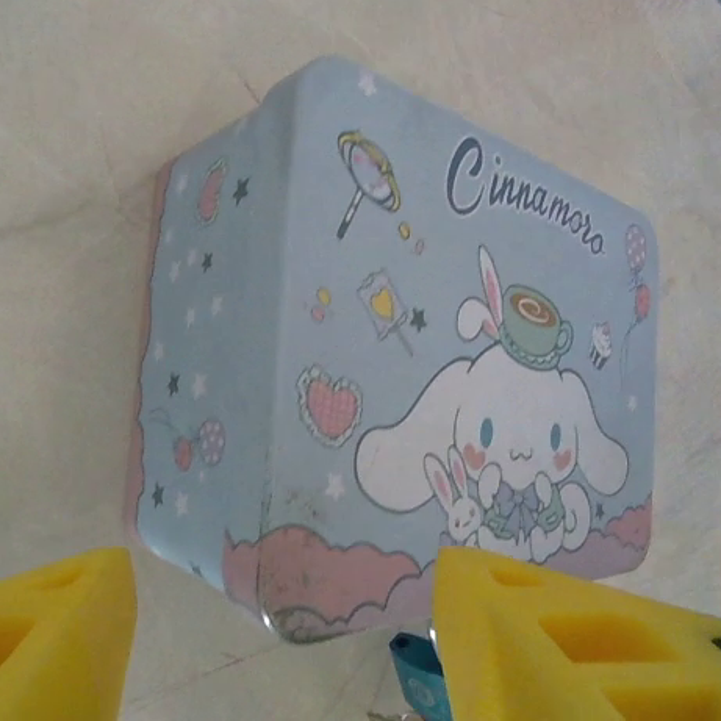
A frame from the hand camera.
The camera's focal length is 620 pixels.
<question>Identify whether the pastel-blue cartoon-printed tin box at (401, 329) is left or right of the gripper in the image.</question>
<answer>right</answer>
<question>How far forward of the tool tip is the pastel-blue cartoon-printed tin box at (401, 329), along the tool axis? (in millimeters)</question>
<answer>~63 millimeters</answer>
